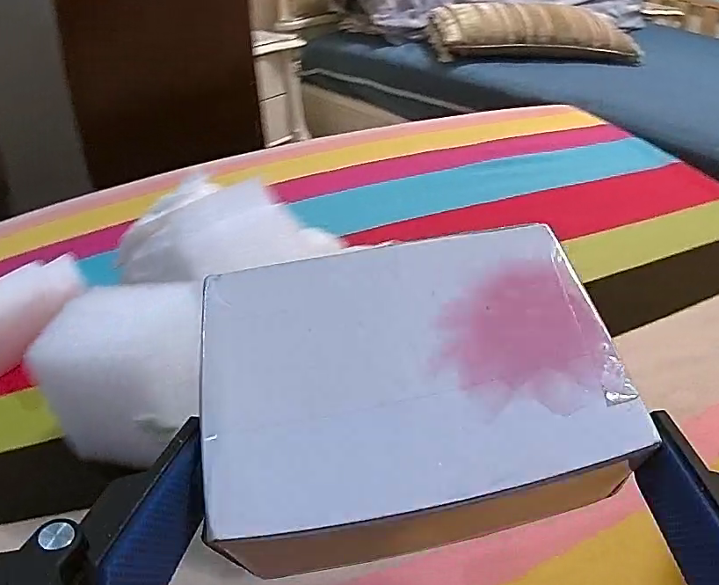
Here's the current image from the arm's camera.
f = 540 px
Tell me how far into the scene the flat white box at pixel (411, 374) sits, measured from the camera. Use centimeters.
10.7 centimeters

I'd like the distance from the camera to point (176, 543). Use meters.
0.091 meters

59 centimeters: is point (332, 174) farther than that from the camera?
no

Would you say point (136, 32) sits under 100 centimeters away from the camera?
yes

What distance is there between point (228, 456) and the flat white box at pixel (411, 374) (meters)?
0.040 meters

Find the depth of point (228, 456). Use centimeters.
9.8 centimeters

